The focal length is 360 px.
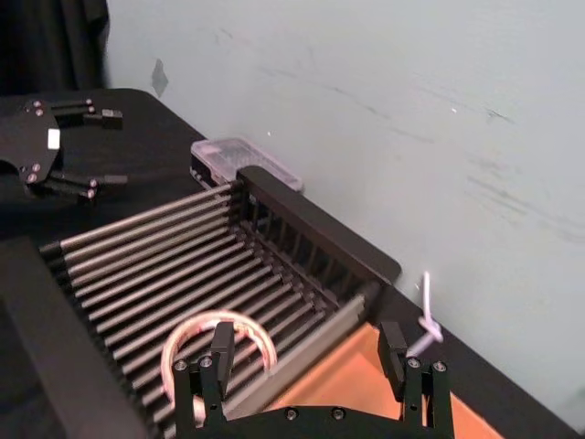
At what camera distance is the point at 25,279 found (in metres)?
0.248

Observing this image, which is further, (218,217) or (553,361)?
(218,217)

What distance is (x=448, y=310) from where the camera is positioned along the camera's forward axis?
0.392m

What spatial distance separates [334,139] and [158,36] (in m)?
0.462

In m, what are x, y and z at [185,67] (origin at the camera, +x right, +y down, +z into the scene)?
(-0.196, -0.283, 0.641)

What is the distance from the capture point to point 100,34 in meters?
0.875

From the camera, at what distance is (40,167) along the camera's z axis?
28.6cm

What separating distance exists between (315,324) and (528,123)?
0.839ft

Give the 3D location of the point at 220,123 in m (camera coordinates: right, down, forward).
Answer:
(-0.126, -0.172, 0.613)

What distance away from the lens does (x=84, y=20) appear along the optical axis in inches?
30.56

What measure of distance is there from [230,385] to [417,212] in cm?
25.0

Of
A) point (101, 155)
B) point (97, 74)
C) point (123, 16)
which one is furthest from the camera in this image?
point (97, 74)

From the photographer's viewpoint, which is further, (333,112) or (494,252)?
(333,112)

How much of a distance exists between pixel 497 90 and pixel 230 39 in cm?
38.6

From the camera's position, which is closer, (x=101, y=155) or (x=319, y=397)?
(x=319, y=397)

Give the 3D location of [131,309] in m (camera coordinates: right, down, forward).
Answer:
(-0.151, 0.078, 0.331)

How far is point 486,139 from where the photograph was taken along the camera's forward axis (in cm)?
31.1

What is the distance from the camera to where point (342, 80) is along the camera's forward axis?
15.90 inches

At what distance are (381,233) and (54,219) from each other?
1.274ft

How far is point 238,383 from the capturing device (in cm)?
29.5

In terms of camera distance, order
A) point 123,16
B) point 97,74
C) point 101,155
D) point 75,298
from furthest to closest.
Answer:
point 97,74 → point 123,16 → point 101,155 → point 75,298

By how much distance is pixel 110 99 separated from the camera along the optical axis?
2.342ft

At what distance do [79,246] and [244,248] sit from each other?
0.173 metres
